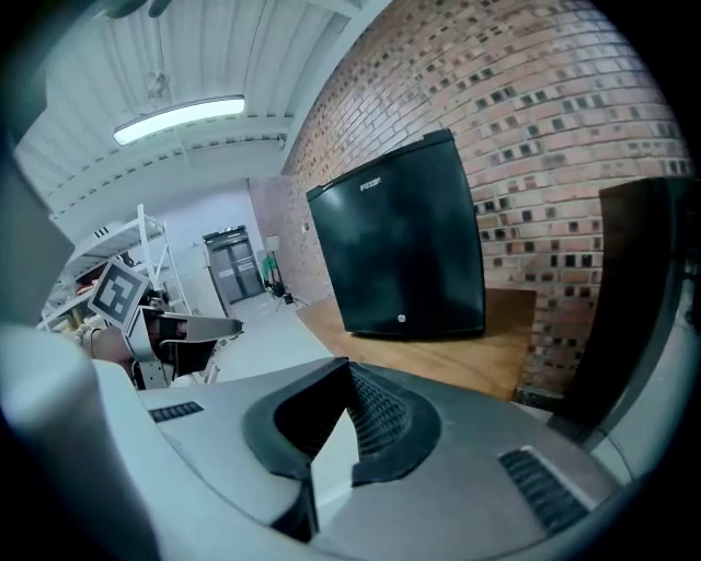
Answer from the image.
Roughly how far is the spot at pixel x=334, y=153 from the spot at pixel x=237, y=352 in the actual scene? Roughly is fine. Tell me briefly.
My estimate is 9 feet.
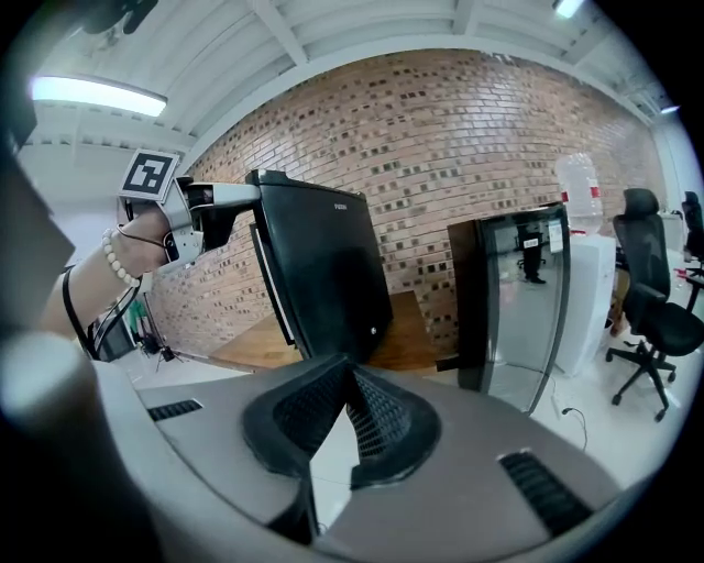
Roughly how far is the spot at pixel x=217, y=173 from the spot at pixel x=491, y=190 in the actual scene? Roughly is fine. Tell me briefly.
My estimate is 7 feet.
